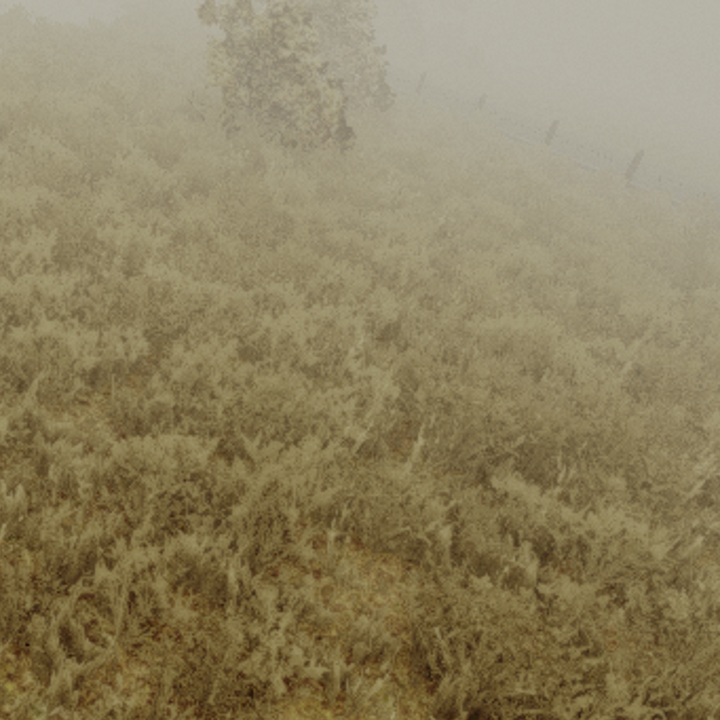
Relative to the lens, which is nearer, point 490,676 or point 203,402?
point 490,676

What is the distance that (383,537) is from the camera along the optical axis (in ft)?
13.9

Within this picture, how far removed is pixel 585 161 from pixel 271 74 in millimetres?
12882

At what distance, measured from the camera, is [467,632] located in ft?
11.1

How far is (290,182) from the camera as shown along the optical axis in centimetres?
837

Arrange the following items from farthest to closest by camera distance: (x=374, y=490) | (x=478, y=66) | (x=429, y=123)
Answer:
1. (x=478, y=66)
2. (x=429, y=123)
3. (x=374, y=490)

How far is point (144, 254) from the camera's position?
5582 millimetres

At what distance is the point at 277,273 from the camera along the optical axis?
6329mm

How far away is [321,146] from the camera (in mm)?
10628

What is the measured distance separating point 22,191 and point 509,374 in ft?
15.1

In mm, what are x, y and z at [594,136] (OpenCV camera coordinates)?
(10319, -10283, 31576)

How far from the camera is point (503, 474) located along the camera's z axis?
16.8ft

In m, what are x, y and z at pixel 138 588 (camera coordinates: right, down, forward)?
(-1.00, 0.99, 3.03)

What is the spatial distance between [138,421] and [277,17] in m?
7.93

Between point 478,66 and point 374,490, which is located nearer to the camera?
point 374,490

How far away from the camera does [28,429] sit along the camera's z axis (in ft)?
11.8

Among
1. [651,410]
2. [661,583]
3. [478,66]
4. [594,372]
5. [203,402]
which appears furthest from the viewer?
[478,66]

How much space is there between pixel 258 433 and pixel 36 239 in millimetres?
2370

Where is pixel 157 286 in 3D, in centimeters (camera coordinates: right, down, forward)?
(-153, -56, 485)

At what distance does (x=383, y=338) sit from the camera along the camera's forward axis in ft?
22.4
